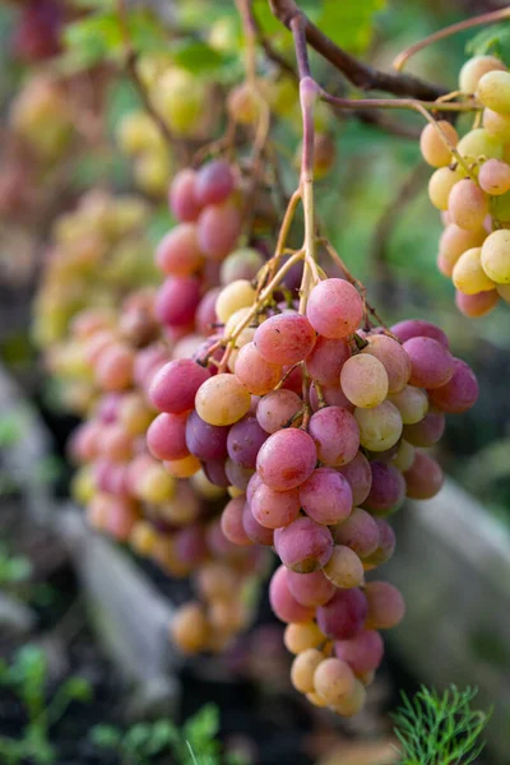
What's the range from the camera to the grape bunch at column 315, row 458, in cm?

around 41.2 centimetres

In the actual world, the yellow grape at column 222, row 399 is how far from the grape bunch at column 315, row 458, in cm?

around 4.1 centimetres

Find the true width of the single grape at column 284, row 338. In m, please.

around 0.018 metres

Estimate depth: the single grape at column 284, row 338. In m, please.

around 0.408 metres

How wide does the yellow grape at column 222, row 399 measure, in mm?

around 18 millimetres

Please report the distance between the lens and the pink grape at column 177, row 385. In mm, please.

around 443 millimetres

